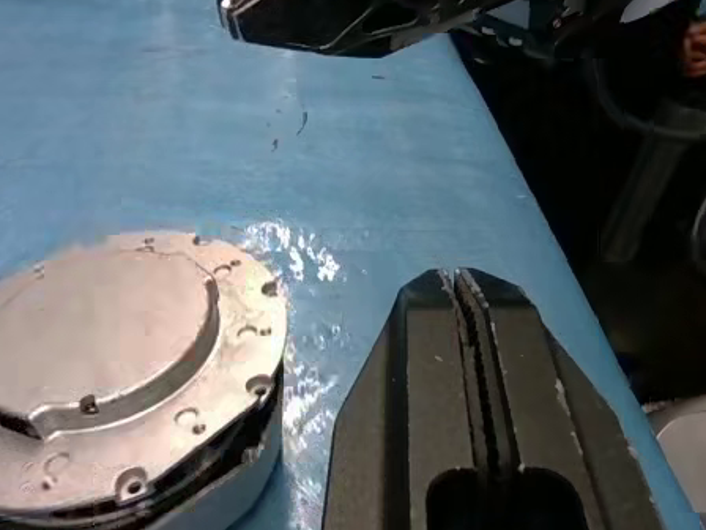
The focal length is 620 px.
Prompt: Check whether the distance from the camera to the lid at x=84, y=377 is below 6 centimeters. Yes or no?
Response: no

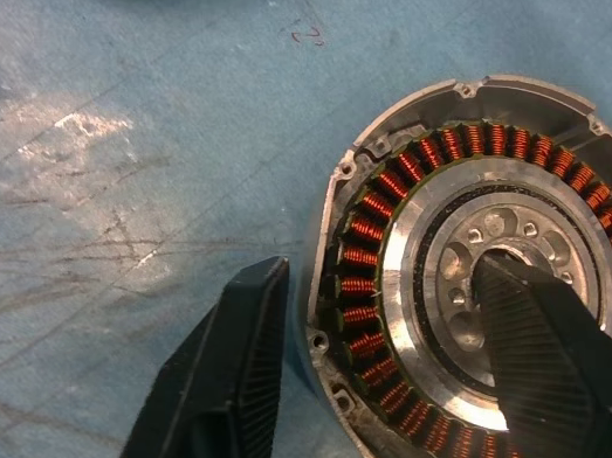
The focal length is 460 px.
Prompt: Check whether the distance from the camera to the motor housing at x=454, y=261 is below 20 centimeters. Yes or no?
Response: yes

